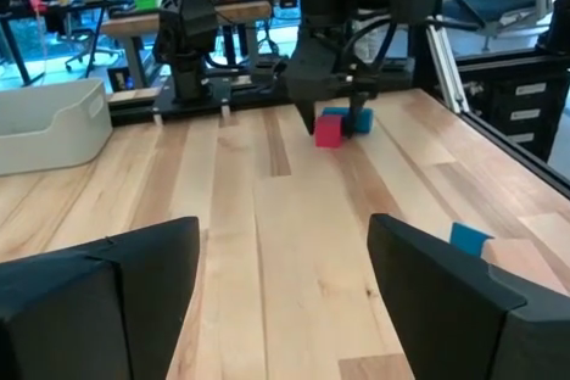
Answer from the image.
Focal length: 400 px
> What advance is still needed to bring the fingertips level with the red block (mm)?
369 millimetres
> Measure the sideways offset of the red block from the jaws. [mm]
right 88 millimetres
